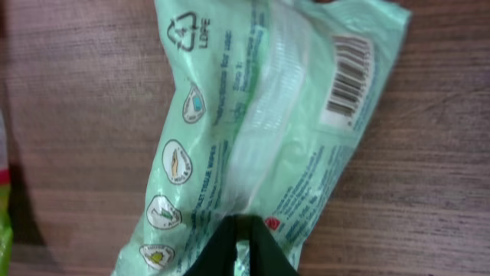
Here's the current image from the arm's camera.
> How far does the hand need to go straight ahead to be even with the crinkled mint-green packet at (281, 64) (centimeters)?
For the fingertips to be even with the crinkled mint-green packet at (281, 64), the arm must advance 1.1 cm.
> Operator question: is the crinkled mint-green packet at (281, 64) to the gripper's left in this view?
No.
